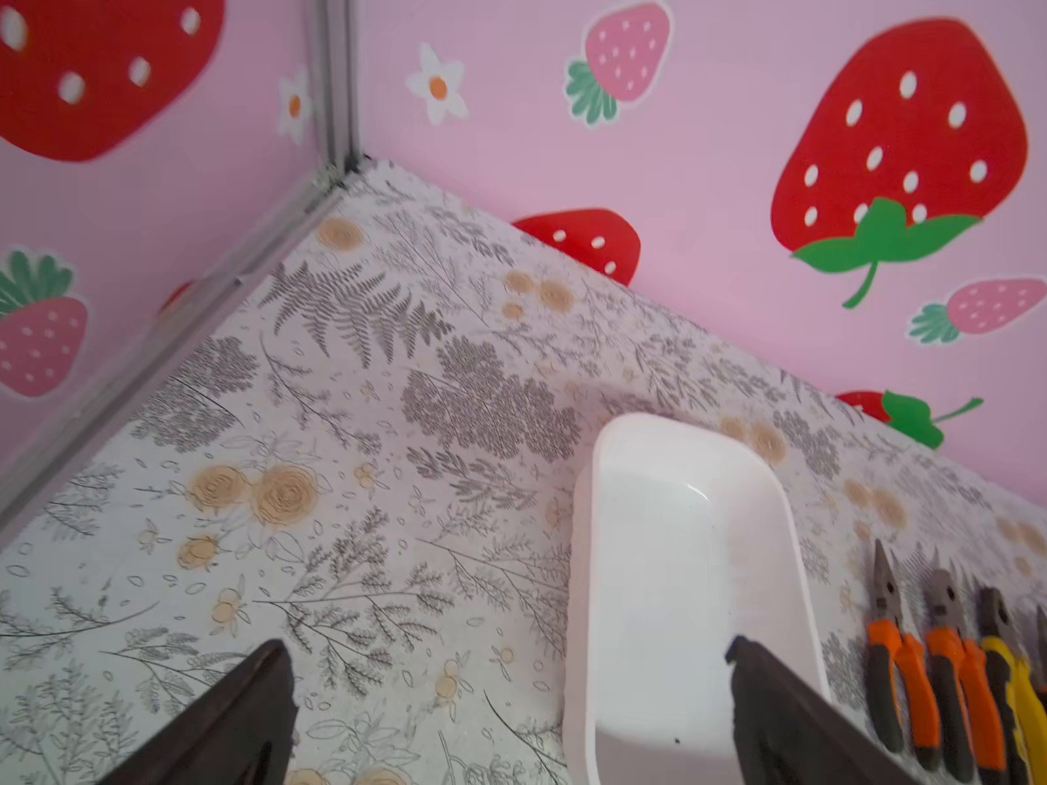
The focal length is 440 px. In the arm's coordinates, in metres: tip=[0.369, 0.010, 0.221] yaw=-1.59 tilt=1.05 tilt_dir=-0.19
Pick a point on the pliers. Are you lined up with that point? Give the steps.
Pliers: at (894, 649)
Where the gripper would land if lowered straight down: (428, 683)
Gap right in the picture ≈ 0.356 m
Gap up in the picture ≈ 0.022 m
Picture right, in the arm's axes = (cos(yaw), sin(yaw)) = (cos(-1.59), sin(-1.59)) = (-0.019, -1.000)
Picture up, in the arm's axes = (-sin(yaw), cos(yaw)) = (1.000, -0.019)
Move = gap right × picture right + gap up × picture up = 0.356 × (-0.019, -1.000) + 0.022 × (1.000, -0.019) = (0.015, -0.356) m
Goal = tip + move = (0.369, 0.010) + (0.015, -0.356) = (0.384, -0.346) m
Length of the move = √(0.015² + (-0.356)²) = 0.356 m
Lined up (within 0.02 m)? 0.356 ≥ 0.02, so no
